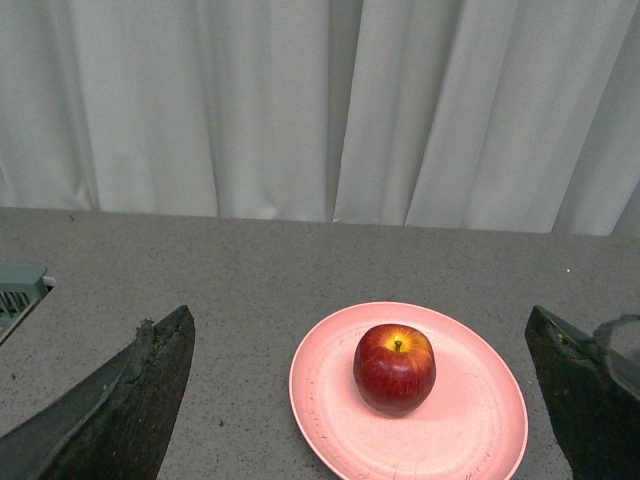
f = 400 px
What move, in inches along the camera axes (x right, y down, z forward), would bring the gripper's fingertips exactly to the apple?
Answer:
(2.1, 3.5, 9.7)
